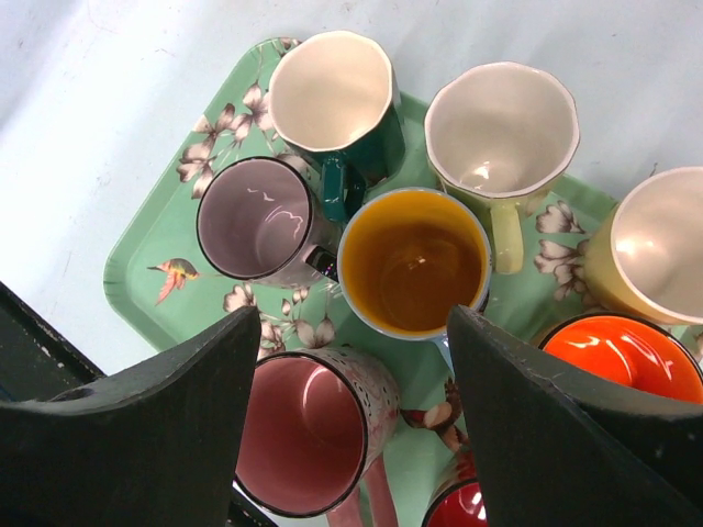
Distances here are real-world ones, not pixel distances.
The distance separating point <230, 291> and point <573, 212> is roughly 0.295 meters.
Point <573, 212> is at a depth of 0.328 meters.
From the viewpoint of this photo, point <38, 81> is 0.505 meters away.
Point <430, 269> has a depth from the camera of 0.342 meters.
In the comparison between point <230, 291> and point <489, 91>, the closer to the camera is point <489, 91>.
distance from point <38, 81> to point <430, 269> is roughly 0.515 meters
